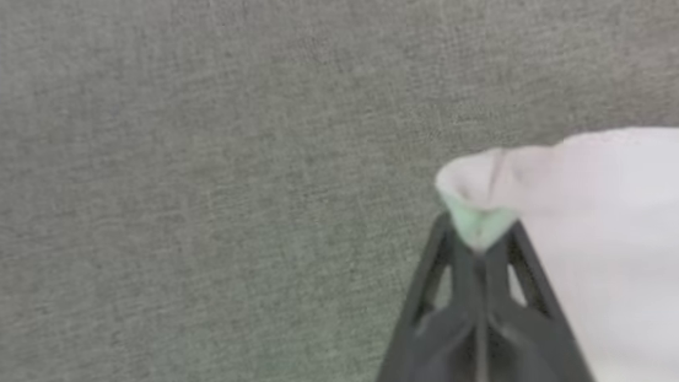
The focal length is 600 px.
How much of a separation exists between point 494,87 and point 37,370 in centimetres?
16.8

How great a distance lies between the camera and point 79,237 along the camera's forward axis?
21.7cm

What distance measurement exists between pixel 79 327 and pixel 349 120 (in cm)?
10.5

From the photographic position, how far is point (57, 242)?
219 mm

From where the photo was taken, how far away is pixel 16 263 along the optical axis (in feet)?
0.724

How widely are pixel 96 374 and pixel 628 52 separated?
200 millimetres

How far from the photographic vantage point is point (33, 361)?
0.708 ft

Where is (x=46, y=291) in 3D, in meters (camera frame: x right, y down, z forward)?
(-0.090, 0.031, 0.217)

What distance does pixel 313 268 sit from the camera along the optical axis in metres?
0.201

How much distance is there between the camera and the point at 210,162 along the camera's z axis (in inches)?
8.33

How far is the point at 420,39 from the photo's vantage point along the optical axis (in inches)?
8.03

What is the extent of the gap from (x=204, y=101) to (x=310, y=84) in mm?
35

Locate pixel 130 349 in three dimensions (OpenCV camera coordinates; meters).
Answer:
(-0.062, 0.048, 0.210)

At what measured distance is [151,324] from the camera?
8.23 inches

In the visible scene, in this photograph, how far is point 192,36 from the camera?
219 mm

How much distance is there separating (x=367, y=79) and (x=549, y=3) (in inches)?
2.72

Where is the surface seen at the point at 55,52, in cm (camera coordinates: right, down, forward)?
(-9.5, -4.8, 22.8)
